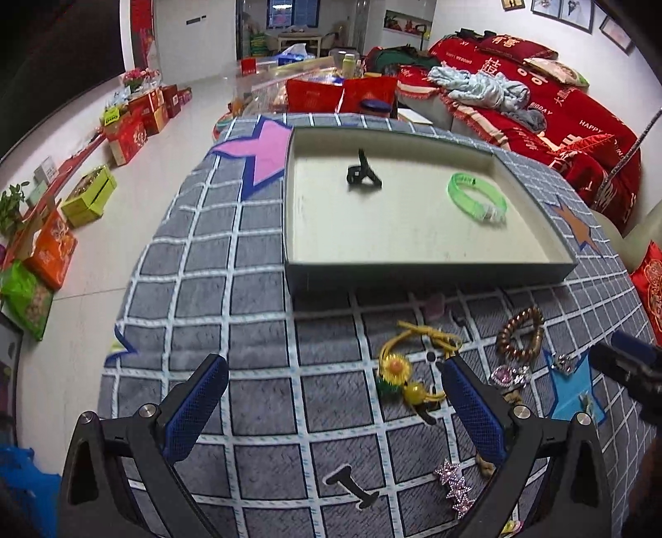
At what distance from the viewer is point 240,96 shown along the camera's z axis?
0.625 metres

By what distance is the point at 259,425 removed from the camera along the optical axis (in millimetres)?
122

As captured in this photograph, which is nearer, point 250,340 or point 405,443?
point 405,443

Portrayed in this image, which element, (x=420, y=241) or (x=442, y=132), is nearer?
(x=420, y=241)

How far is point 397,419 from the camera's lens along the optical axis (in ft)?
0.423

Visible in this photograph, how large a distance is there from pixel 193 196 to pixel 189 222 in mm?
41

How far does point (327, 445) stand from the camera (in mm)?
119

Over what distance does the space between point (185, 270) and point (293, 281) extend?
9.3 centimetres

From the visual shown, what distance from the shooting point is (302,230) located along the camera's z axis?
20.4 cm

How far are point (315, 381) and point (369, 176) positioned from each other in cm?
19.4

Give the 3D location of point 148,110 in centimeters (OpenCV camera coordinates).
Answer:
(-159.1, -148.0, 136.4)

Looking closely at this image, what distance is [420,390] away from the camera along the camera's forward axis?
0.132 meters

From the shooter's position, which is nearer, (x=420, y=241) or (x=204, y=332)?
(x=204, y=332)

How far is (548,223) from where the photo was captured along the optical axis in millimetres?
215

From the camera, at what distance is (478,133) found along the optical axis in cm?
103.4

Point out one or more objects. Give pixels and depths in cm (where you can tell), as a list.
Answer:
- yellow sunflower tie [396, 372]
- green bangle [475, 196]
- tray [413, 272]: 15.5 cm
- checkered tabletop [206, 289]: 16.6 cm
- black clip [362, 171]: 23.0 cm

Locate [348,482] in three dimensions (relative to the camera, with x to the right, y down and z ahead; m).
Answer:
(0.008, 0.107, 0.107)

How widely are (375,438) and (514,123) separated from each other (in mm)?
1607
